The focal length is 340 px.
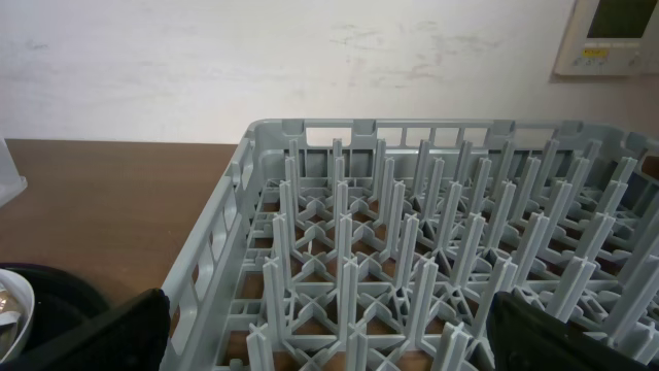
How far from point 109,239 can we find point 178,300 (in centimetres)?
25.9

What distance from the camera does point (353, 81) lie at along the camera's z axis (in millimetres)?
571

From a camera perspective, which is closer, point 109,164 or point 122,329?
point 122,329

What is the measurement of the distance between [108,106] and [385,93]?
1.660 feet

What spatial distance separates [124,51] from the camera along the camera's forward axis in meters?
0.563

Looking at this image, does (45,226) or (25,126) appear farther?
(25,126)

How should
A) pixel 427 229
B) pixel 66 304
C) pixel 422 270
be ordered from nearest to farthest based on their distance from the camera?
pixel 422 270
pixel 66 304
pixel 427 229

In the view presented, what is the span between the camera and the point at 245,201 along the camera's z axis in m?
0.360

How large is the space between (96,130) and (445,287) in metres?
0.673

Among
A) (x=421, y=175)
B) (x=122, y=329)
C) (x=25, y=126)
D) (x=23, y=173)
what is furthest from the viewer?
(x=25, y=126)

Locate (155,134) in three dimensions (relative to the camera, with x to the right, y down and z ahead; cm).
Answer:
(-32.5, -9.6, 63.4)

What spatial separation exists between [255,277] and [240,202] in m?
0.076

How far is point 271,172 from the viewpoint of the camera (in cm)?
46.1

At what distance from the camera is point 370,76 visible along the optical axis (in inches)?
22.26

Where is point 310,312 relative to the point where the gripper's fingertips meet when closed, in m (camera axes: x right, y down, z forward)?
(-0.013, 0.073, 0.186)

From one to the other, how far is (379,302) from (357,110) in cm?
38.9

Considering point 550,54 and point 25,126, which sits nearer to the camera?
point 550,54

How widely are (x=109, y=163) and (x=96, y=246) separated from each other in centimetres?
24.0

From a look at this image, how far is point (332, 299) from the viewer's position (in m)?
0.295

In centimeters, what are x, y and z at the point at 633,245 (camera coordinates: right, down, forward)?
(32.6, 6.5, 35.1)

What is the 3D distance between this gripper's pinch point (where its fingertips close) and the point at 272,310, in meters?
0.161

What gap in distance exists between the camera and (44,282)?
30.9 cm

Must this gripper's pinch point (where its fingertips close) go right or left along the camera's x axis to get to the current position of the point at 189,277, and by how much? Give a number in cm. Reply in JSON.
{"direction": "left", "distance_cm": 8.7}

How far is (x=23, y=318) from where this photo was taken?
0.274m

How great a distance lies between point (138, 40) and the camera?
1.817ft

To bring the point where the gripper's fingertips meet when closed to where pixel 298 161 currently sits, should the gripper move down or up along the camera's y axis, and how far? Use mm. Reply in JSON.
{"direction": "up", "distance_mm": 66}

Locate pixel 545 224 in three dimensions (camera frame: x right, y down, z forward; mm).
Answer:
(179, 32, 271)
